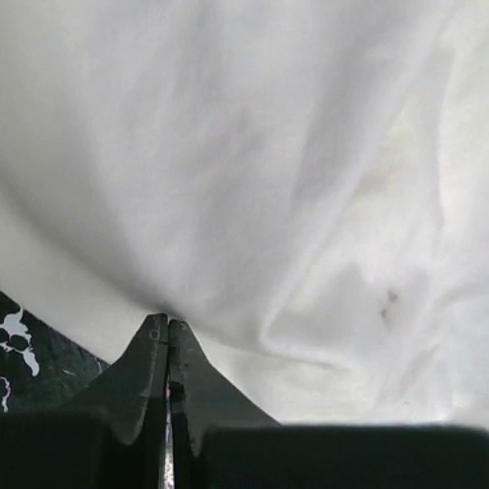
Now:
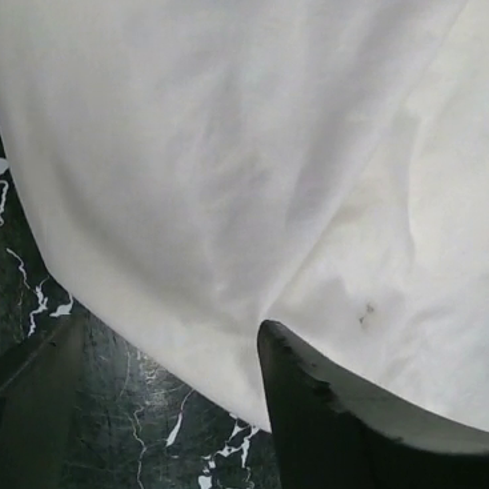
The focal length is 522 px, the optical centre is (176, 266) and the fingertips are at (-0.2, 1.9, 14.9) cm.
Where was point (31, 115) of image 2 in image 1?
out of view
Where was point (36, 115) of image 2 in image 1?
out of view
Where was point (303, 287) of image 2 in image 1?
[314, 283]
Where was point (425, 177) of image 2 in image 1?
[459, 127]
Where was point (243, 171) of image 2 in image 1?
[229, 137]
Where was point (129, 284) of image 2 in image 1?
[89, 288]
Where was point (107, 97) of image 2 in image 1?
[33, 40]
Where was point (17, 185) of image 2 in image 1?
out of view
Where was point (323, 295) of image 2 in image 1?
[337, 290]
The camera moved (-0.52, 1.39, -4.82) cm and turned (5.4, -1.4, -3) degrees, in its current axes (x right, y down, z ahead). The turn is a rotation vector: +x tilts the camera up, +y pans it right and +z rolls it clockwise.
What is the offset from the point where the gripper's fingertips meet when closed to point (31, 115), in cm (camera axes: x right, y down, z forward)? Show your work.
In image 1: out of view, so can't triangulate
Estimated depth ≈ 18.5 cm
Right of the camera = (x - centre x) × depth / focal length = (31 - 176) × 18.5 / 522 = -5.1 cm
Down from the camera = (y - centre y) × depth / focal length = (115 - 266) × 18.5 / 522 = -5.4 cm
From the fingertips = (right, down, depth) - fingertips = (-5.1, -5.4, 18.5) - (-0.2, 1.9, 14.9) = (-4.9, -7.3, 3.6) cm
Between the fingers? no
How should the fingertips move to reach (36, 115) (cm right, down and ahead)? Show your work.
In image 1: out of view, so can't triangulate
Estimated depth ≈ 18.4 cm
Right of the camera = (x - centre x) × depth / focal length = (36 - 176) × 18.4 / 522 = -4.9 cm
Down from the camera = (y - centre y) × depth / focal length = (115 - 266) × 18.4 / 522 = -5.3 cm
From the fingertips = (right, down, depth) - fingertips = (-4.9, -5.3, 18.4) - (-0.2, 1.9, 14.9) = (-4.7, -7.2, 3.5) cm
Between the fingers? no
